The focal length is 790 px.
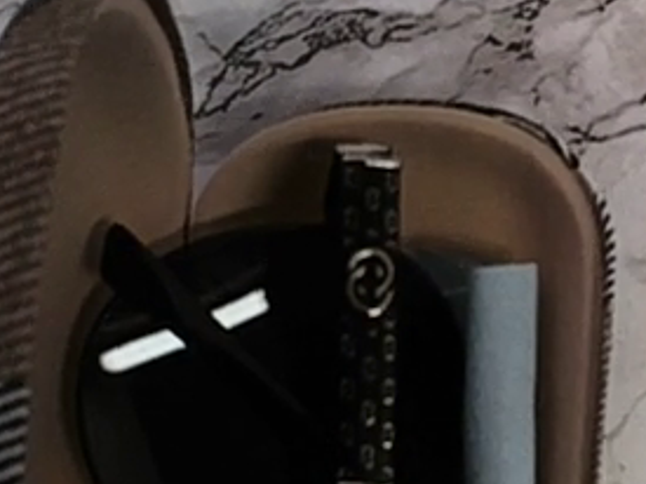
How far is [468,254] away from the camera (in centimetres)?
10.6

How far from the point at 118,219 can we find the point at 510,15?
80 mm

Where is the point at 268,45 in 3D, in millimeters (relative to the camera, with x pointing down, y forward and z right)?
(-36, 143, -10)

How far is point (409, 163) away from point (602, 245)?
2.9 centimetres

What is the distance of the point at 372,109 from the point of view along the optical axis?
113 mm

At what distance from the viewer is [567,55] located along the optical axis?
13.6 centimetres

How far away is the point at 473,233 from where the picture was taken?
10.6 centimetres

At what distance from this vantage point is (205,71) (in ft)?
0.469

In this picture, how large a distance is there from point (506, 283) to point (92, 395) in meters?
0.057

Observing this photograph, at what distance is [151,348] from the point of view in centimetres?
10.4

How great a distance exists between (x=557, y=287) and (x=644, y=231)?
0.037 meters

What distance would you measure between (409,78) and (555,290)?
0.053m

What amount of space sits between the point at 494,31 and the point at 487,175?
0.145ft

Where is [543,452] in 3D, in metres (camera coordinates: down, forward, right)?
(0.027, 0.097, 0.028)

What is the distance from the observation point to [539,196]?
0.341 ft

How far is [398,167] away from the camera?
10.1 centimetres

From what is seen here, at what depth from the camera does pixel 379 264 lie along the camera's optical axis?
0.319 ft

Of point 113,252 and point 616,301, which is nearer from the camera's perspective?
point 113,252

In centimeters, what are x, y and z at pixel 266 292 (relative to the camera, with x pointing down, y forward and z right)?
(0.7, 10.4, -0.7)
